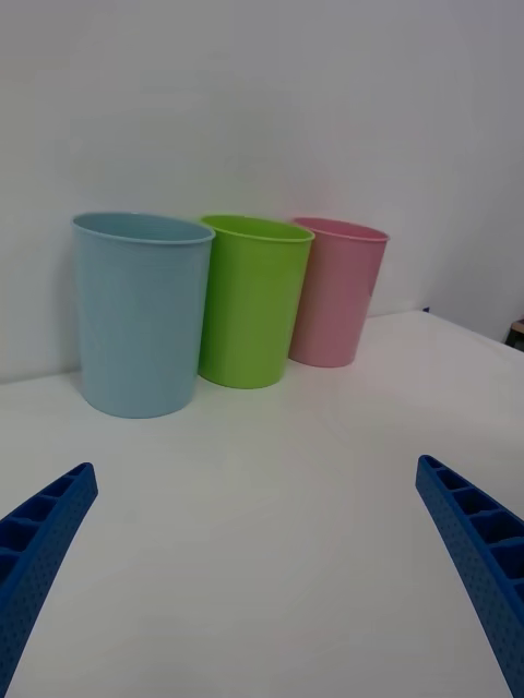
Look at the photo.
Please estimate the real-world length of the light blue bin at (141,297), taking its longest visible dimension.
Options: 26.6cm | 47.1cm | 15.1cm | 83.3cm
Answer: 26.6cm
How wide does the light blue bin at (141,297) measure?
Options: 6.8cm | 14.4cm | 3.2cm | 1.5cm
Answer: 14.4cm
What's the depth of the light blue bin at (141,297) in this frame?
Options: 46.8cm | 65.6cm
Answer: 46.8cm
